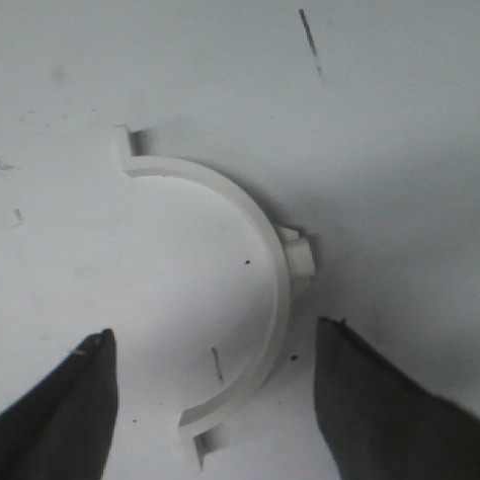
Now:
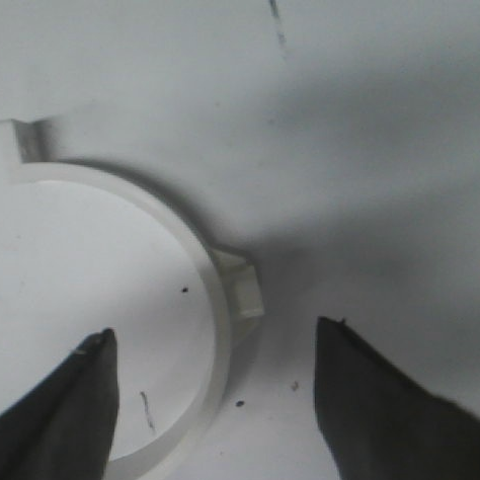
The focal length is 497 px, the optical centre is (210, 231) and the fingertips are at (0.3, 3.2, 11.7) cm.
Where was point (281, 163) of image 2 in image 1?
[322, 161]
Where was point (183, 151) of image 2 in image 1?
[249, 152]
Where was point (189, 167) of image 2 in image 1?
[254, 164]
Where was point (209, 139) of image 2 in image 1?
[268, 144]
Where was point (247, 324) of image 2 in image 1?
[301, 282]
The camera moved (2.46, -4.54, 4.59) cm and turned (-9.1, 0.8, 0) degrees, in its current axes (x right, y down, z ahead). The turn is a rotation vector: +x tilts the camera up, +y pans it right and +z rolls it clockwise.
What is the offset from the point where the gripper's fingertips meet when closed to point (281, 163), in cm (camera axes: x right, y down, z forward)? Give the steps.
Same point in image 1: (322, 161)
Lens distortion: small
With the camera's turn undone = (322, 161) rotated by (9.1, -0.8, 0) degrees = (319, 78)
Disparity in y = 78 - 163 = -85 px
Pixels from centre = 78 - 231 = -153 px
Depth = (focal length × move down - pixels from centre × move ahead) / disparity = (497 × (-4.54) - (-153) × 4.59) / (-85) = (-2256.38 - (-702.27)) / (-85) = -1554.11 / (-85) = 18.3 cm
Right of the camera = (x - centre x) × depth / focal length = (281 - 210) × 18.3 / 497 = 2.6 cm
Down from the camera = (y - centre y) × depth / focal length = (163 - 231) × 18.3 / 497 = -2.5 cm
Offset = (right, down, depth) - fingertips = (2.6, -2.5, 18.3) - (0.3, 3.2, 11.7) = (2.3, -5.7, 6.6) cm
Between the fingers? no
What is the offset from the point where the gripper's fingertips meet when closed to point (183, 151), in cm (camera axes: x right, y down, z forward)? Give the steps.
Same point in image 1: (249, 152)
Lens distortion: small
With the camera's turn undone = (249, 152) rotated by (9.1, -0.8, 0) degrees = (243, 68)
Disparity in y = 68 - 151 = -83 px
Pixels from centre = 68 - 231 = -163 px
Depth = (focal length × move down - pixels from centre × move ahead) / disparity = (497 × (-4.54) - (-163) × 4.59) / (-83) = (-2256.38 - (-748.17)) / (-83) = -1508.21 / (-83) = 18.2 cm
Right of the camera = (x - centre x) × depth / focal length = (183 - 210) × 18.2 / 497 = -1.0 cm
Down from the camera = (y - centre y) × depth / focal length = (151 - 231) × 18.2 / 497 = -2.9 cm
Offset = (right, down, depth) - fingertips = (-1.0, -2.9, 18.2) - (0.3, 3.2, 11.7) = (-1.3, -6.1, 6.5) cm
Between the fingers? no
